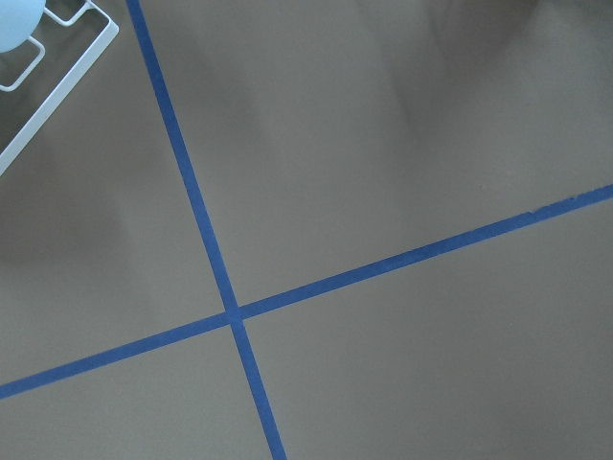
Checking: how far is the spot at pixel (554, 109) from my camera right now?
about 33.1cm
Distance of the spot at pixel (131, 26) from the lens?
about 34.4cm
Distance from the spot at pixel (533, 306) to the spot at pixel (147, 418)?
about 30.0cm
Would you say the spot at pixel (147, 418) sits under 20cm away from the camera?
no
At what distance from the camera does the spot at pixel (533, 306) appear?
about 32.8cm
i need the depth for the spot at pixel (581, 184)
about 32.9cm
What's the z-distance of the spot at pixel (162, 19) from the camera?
about 34.4cm
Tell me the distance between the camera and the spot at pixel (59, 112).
about 34.5cm
